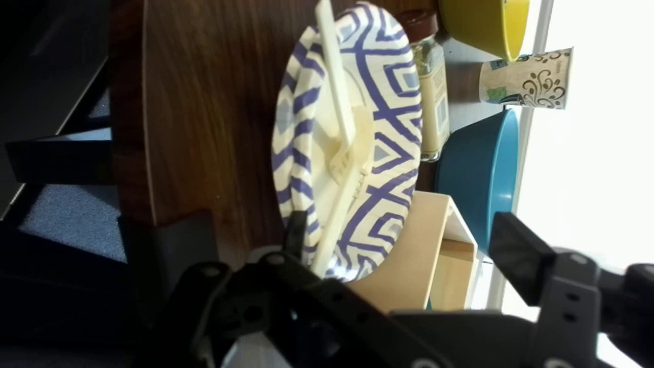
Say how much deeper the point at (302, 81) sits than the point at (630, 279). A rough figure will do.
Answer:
~34 mm.
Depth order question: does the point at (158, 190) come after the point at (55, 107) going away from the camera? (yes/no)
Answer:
No.
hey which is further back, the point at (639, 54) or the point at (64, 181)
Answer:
The point at (639, 54).
